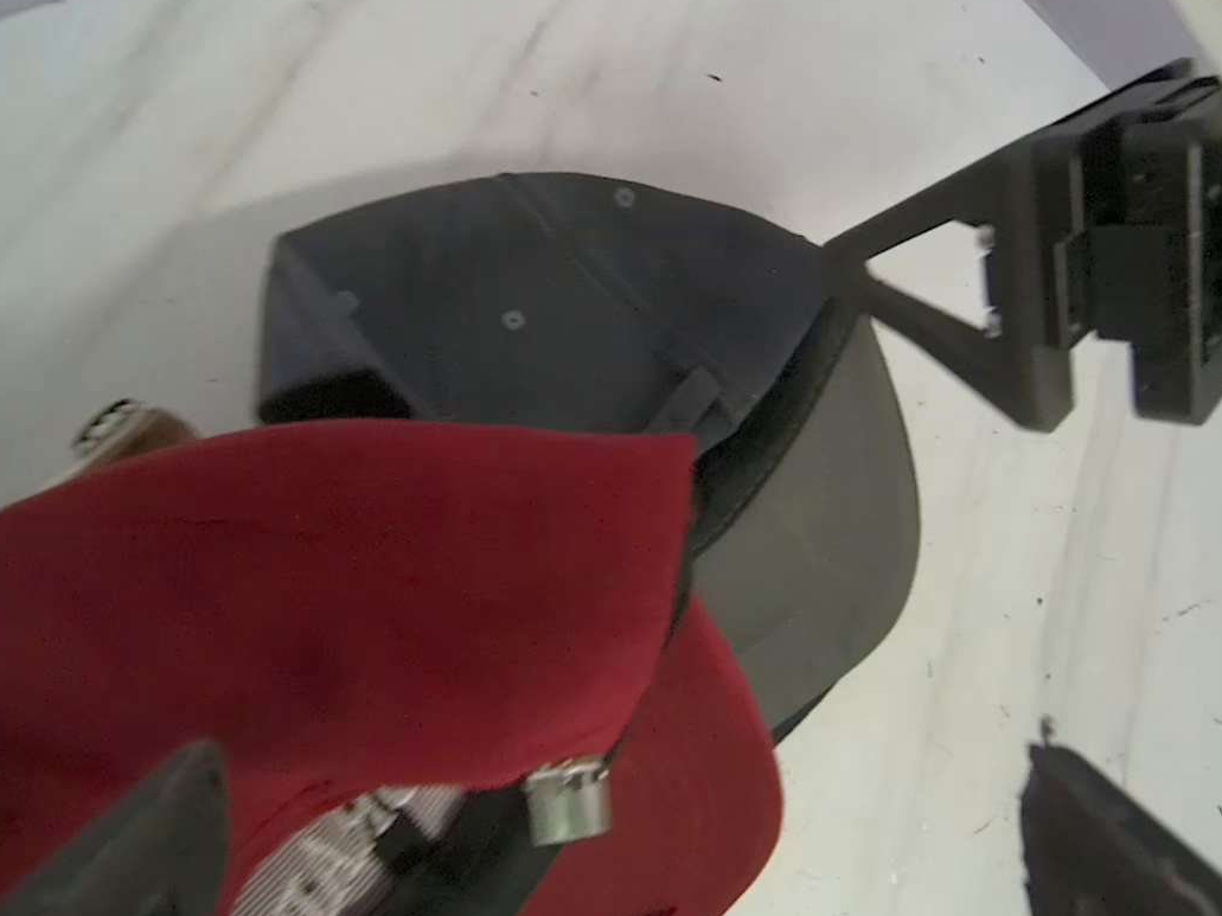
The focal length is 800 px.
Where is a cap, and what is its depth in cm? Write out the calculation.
Position in the image: (528, 301)
Edge pixels: (341, 213), (915, 560)
Size in pixels = √((915 - 341)² + (560 - 213)²) = 671 px
Physical size ≈ 24.4 cm
Distance from the camera = focal length × physical size / size in pixels = 800 × 24.4 / 671 = 29.1 cm
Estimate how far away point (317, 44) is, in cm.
38.3
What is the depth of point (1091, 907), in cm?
8.5
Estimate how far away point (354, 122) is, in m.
0.371
